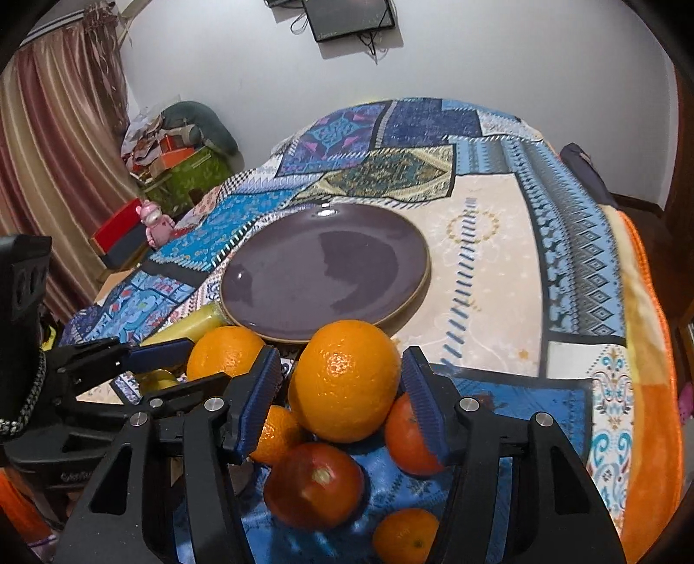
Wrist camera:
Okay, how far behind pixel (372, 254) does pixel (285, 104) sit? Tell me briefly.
Roughly 98.3 centimeters farther from the camera.

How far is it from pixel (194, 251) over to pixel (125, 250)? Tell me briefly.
About 82.3 centimeters, straight-line.

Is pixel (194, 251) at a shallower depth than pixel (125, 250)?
Yes.

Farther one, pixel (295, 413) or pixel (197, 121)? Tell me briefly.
Looks like pixel (197, 121).

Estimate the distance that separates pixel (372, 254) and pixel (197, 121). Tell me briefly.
Close to 166.5 centimeters.

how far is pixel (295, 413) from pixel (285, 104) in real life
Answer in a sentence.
They're about 158.3 centimeters apart.

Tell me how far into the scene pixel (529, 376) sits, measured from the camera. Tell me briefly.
Roughly 13.3 centimeters from the viewpoint.

